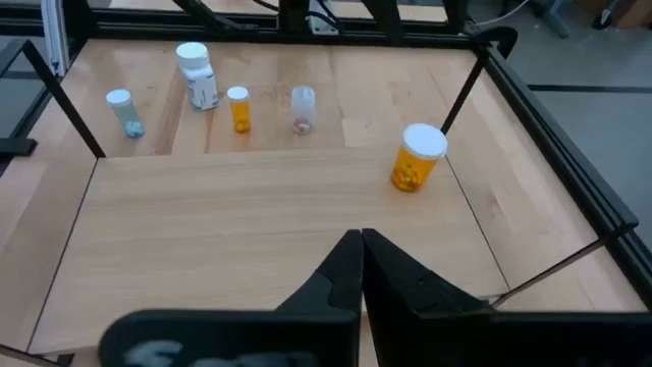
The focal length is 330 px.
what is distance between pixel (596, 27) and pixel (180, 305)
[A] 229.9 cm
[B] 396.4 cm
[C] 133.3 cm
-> [B]
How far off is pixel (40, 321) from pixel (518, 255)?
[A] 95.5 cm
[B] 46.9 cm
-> [B]
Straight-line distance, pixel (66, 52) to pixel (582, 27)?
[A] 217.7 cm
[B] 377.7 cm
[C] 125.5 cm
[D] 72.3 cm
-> [B]
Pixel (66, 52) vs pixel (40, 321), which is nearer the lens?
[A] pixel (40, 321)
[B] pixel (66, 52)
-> [A]
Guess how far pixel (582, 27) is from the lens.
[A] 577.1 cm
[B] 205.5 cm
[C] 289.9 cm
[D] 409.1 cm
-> [C]
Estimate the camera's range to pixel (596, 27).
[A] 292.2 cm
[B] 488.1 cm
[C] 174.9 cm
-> [A]
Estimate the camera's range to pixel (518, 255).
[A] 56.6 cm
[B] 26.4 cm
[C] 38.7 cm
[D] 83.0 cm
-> [C]
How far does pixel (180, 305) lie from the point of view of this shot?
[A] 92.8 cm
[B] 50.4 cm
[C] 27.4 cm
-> [C]
